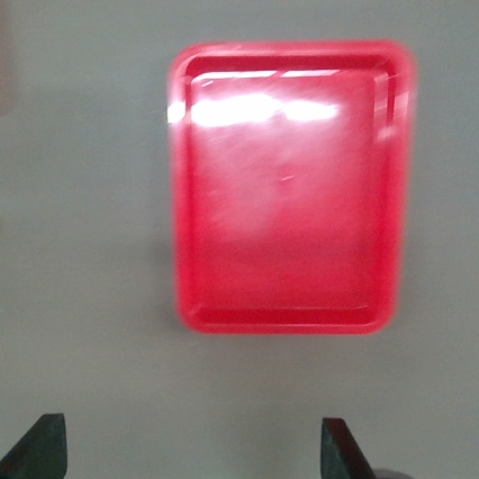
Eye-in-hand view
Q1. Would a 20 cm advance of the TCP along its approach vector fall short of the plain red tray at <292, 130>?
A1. yes

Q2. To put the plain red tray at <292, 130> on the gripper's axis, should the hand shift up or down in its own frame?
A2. up

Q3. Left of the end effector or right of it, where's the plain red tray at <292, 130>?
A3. right

